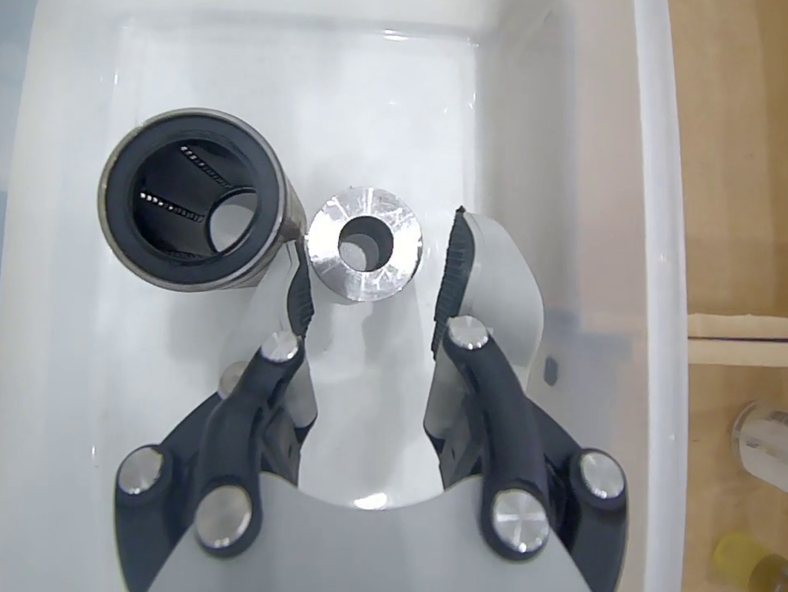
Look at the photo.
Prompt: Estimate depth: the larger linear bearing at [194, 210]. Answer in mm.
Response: The camera is 142 mm from the larger linear bearing at [194, 210].

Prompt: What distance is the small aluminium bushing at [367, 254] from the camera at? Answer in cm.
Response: Maybe 14.0 cm.

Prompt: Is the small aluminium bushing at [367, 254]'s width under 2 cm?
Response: No

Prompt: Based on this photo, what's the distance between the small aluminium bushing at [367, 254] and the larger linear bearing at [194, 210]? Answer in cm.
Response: 6.5 cm or so.

